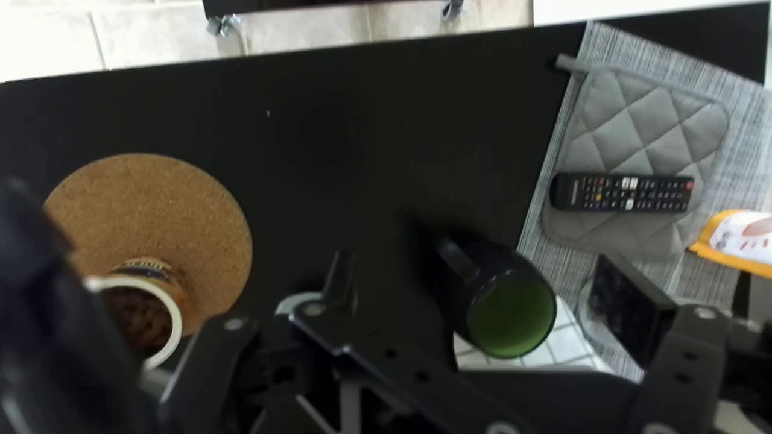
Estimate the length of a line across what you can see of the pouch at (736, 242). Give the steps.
Real size ≈ 7.1 cm
Edge pixels: (729, 266), (746, 210)
Size in pixels = √((746 − 729)² + (266 − 210)²) = 59 px
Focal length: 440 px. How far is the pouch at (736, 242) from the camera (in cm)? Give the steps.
Distance from the camera = focal length × real size / size in pixels = 440 × 7.1 / 59 = 52.9 cm
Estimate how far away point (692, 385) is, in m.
0.082
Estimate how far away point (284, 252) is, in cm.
44.3
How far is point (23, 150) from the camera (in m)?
0.374
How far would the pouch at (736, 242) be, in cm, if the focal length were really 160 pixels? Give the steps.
Distance from the camera = focal length × real size / size in pixels = 160 × 7.1 / 59 = 19.3 cm
